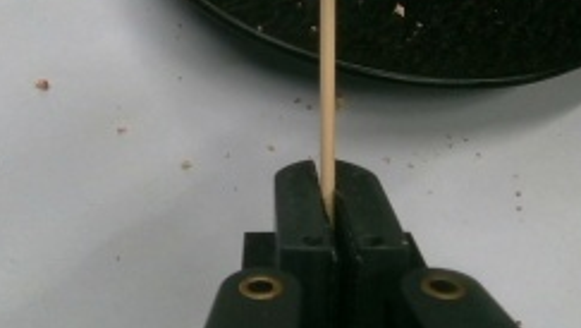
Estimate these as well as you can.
**does the camera sit more than 6.9 centimetres from the spot at pixel (x=161, y=233)
(Y/N)**
Y

**closer one? the spot at pixel (x=455, y=171) / the spot at pixel (x=178, y=228)**
the spot at pixel (x=178, y=228)

**So how far away from us is the spot at pixel (x=488, y=202) in this picture? Give it in cm. Round it. Say it as you would aloud.**
sixteen centimetres

**From the camera, how far is the spot at pixel (x=161, y=53)? Give it in cm. Round it. Say it as you would aloud.**
eighteen centimetres

